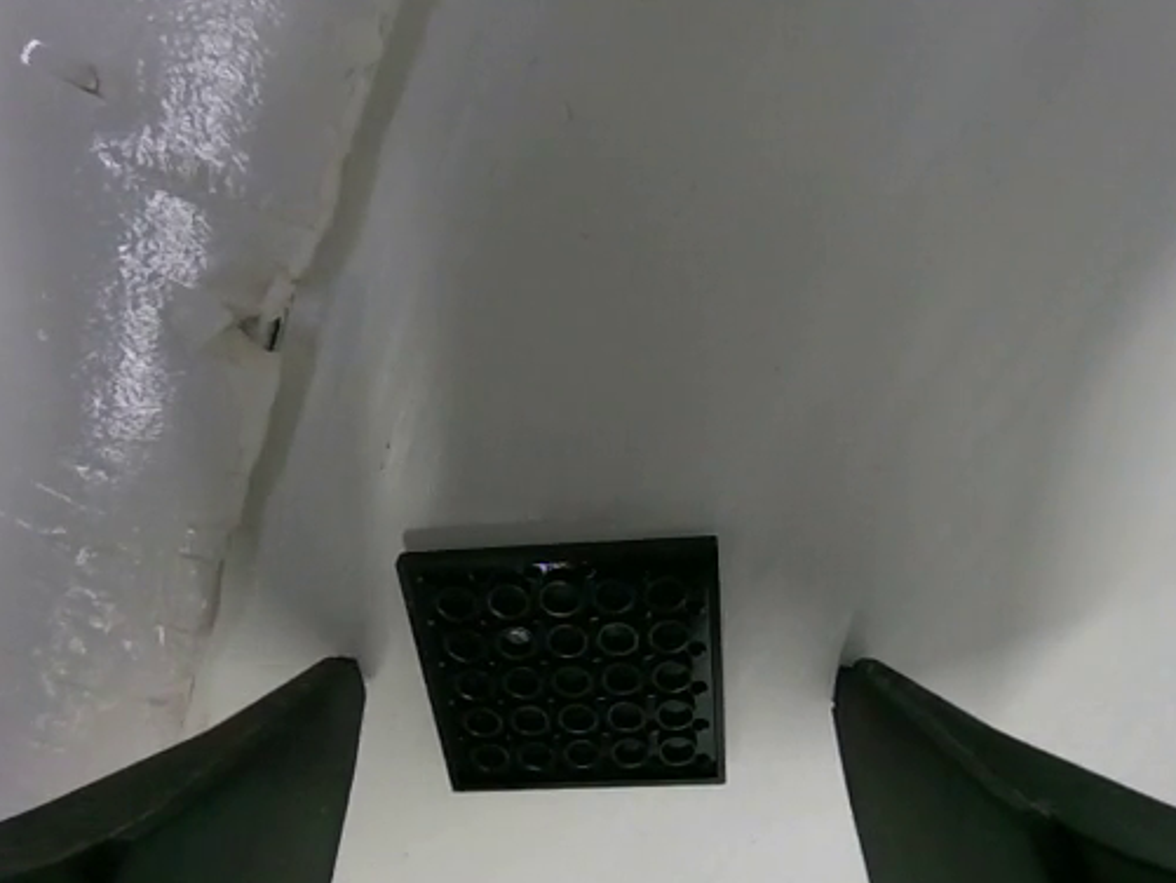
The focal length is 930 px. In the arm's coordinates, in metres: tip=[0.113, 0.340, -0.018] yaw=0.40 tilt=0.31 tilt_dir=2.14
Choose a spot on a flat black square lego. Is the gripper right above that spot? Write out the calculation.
Flat black square lego: pixel (564, 661)
Spot straight below the gripper: (596, 678)
Error right in the image: about -0.004 m
Error up in the image: about 0.006 m
Image right, in the arm's axes = (cos(yaw), sin(yaw)) = (cos(0.40), sin(0.40)) = (0.921, 0.389)
Image up, in the arm's axes = (-sin(yaw), cos(yaw)) = (-0.389, 0.921)
Move = error right * image right + error up * image up = -0.004 * (0.921, 0.389) + 0.006 * (-0.389, 0.921) = (-0.006, 0.004) m
New position = tip + move = (0.113, 0.340) + (-0.006, 0.004) = (0.107, 0.344) m
Distance to move = sqrt((-0.006)^2 + 0.004^2) = 0.007 m
Lined up (within 0.02 m)? 0.007 < 0.02, so yes
